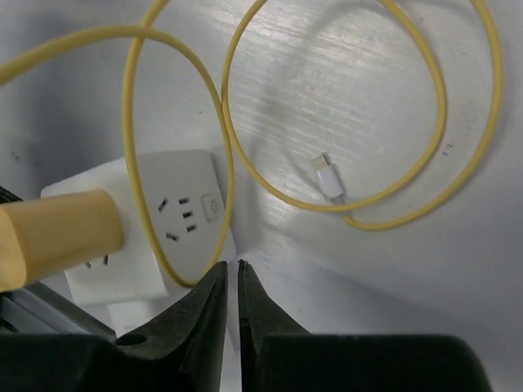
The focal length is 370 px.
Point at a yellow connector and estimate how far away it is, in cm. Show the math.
Position in the image: (34, 237)
Edges: (25, 202), (46, 275)
Apparent size = √((46 − 25)² + (275 − 202)²) = 76 px
Physical size ≈ 2.5 cm
Depth = focal length × physical size ÷ apparent size = 370 × 2.5 ÷ 76 = 12.2 cm
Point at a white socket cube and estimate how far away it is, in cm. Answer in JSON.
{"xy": [136, 262], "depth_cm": 14.9}
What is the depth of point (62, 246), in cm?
12.6
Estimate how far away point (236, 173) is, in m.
0.19
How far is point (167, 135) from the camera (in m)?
0.20
